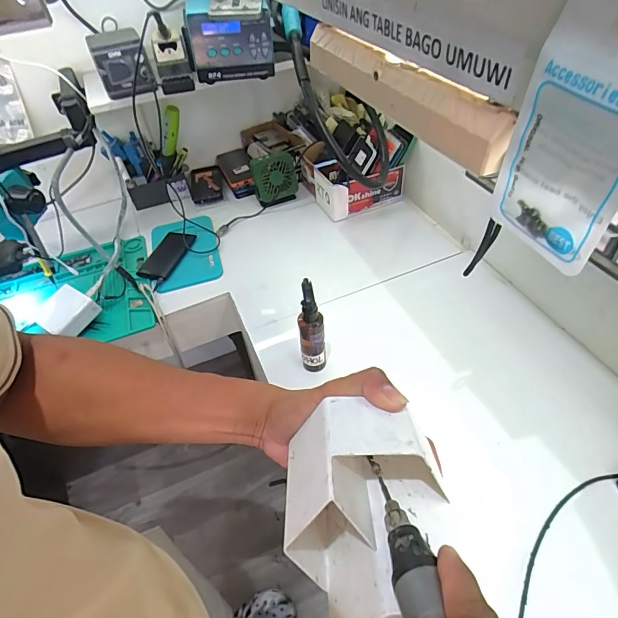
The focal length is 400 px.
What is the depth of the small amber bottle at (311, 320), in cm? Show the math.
Opposite edges: (306, 278), (315, 372)
Real size ≈ 14.1 cm
Apparent size = sqrt((315 - 306)^2 + (372 - 278)^2) = 94 px
Depth = focal length * real size / apparent size = 400 * 14.1 / 94 = 60.0 cm
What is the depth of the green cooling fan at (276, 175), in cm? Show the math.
Opposite edges: (269, 154), (281, 203)
Real size ≈ 12.0 cm
Apparent size = sqrt((281 - 269)^2 + (203 - 154)^2) = 50 px
Depth = focal length * real size / apparent size = 400 * 12.0 / 50 = 96.0 cm
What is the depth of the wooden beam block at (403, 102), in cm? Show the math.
Opposite edges: (310, 50), (507, 148)
Real size ≈ 19.9 cm
Apparent size = sqrt((507 - 310)^2 + (148 - 50)^2) = 220 px
Depth = focal length * real size / apparent size = 400 * 19.9 / 220 = 36.2 cm
